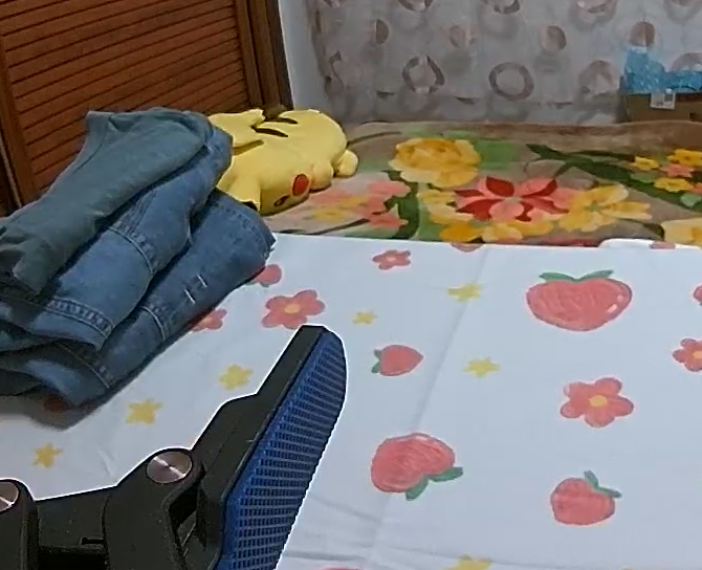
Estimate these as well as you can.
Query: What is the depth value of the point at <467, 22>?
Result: Measured from the camera, the point at <467, 22> is 202.5 cm away.
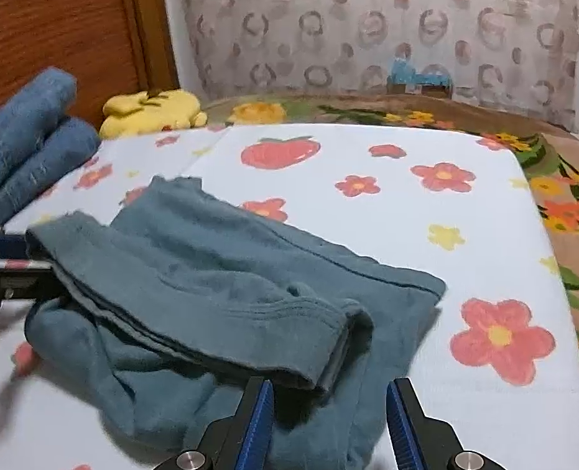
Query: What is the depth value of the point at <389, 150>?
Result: Measured from the camera, the point at <389, 150> is 36.1 cm away.
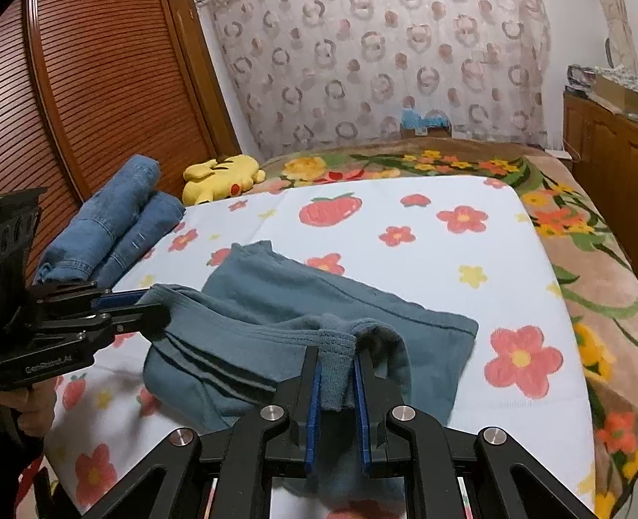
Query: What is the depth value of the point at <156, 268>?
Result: Measured from the camera, the point at <156, 268> is 36.8 cm away.
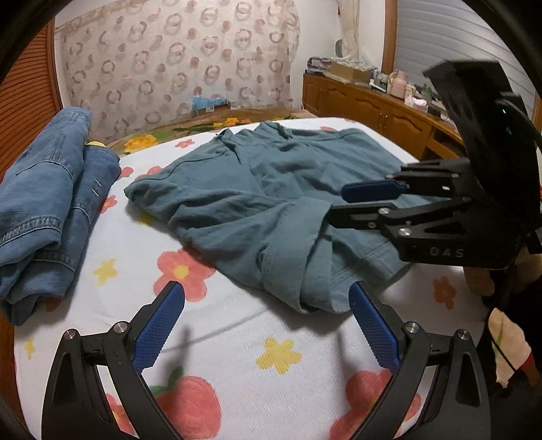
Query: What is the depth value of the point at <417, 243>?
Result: Measured from the camera, the point at <417, 243> is 8.8 cm away.
